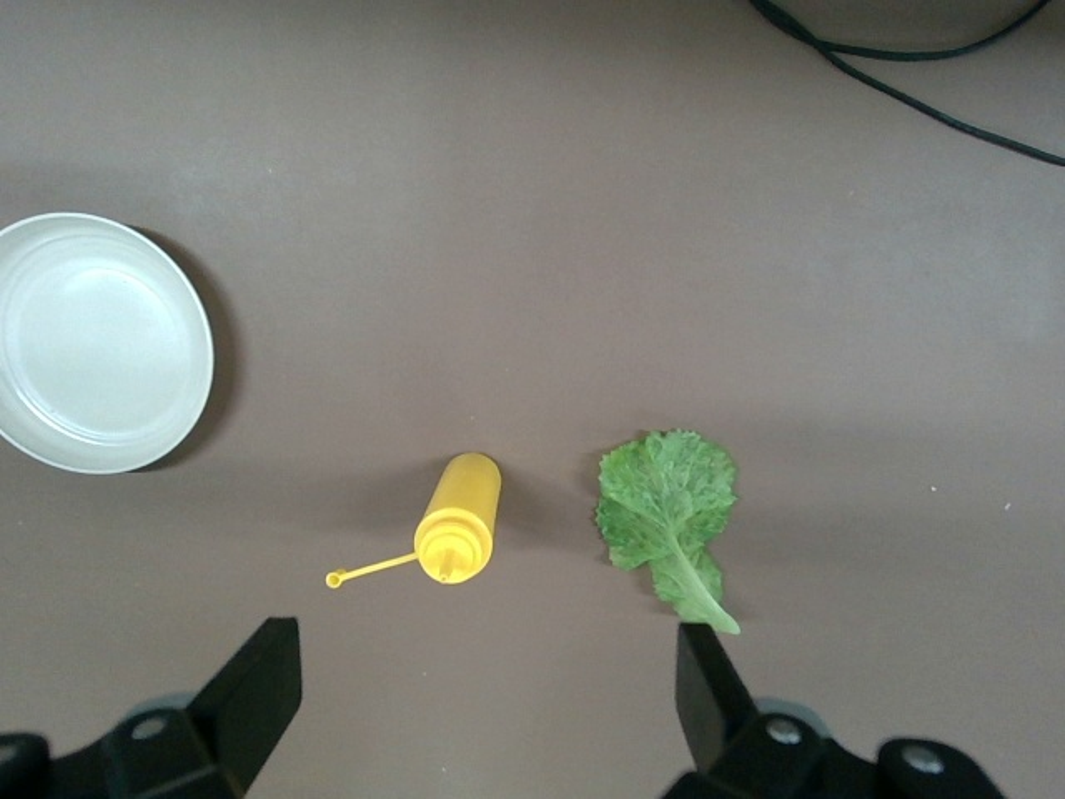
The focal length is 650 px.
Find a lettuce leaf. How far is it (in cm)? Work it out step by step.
Pixel: (668, 498)
Edge pixels: (665, 433), (667, 601)
Size in pixels = sqrt((667 - 665)^2 + (601 - 433)^2) = 168 px
Real size: about 13.5 cm
Depth = focal length * real size / size in pixels = 650 * 13.5 / 168 = 52.2 cm
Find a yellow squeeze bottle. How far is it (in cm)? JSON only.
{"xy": [453, 540], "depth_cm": 37.2}
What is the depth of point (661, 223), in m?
0.487
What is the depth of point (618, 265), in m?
0.493
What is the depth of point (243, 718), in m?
0.121
